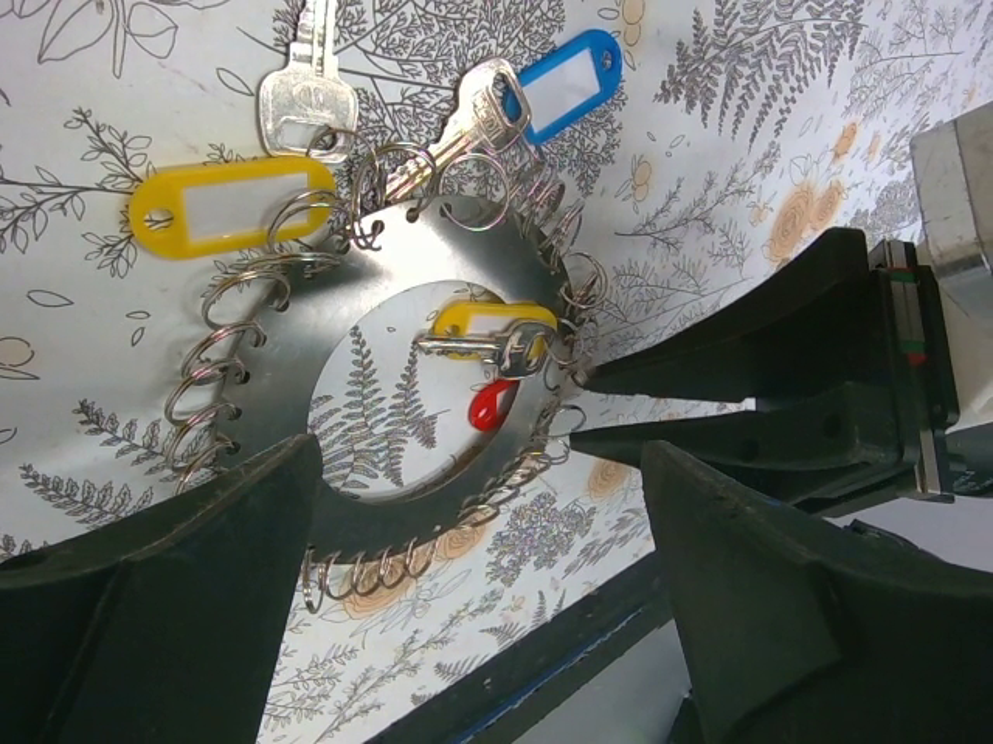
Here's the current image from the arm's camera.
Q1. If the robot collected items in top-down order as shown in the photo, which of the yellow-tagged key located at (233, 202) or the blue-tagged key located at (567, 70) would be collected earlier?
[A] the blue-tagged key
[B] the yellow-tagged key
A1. A

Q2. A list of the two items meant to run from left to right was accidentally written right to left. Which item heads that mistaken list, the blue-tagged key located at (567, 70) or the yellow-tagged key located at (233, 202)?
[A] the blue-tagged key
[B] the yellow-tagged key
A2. A

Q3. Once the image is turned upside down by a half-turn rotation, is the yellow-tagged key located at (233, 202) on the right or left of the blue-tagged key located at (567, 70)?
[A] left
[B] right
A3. B

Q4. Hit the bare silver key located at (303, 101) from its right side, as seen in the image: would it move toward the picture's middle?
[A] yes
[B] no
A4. B

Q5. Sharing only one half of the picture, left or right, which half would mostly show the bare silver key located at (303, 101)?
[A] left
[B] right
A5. A

